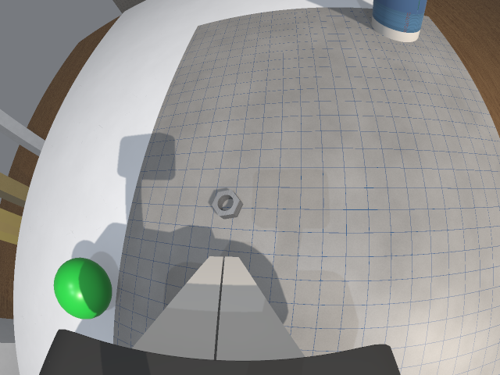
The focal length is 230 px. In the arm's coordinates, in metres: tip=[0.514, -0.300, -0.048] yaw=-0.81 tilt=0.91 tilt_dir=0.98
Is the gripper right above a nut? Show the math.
Nut: at (221, 201)
Where the gripper would land, going straight down: (245, 267)
Error right in the picture: about -0.018 m
Error up in the picture: about 0.050 m
Picture right, in the arm's axes = (cos(yaw), sin(yaw)) = (cos(-0.81), sin(-0.81)) = (0.689, -0.724)
Picture up, in the arm's axes = (-sin(yaw), cos(yaw)) = (0.724, 0.689)
Move = error right * picture right + error up * picture up = -0.018 * (0.689, -0.724) + 0.050 * (0.724, 0.689) = (0.024, 0.047) m
Target = tip + move = (0.514, -0.300) + (0.024, 0.047) = (0.538, -0.253) m
Distance to move = sqrt(0.024^2 + 0.047^2) = 0.053 m
Lined up (within 0.02 m)? 0.053 >= 0.02, so no
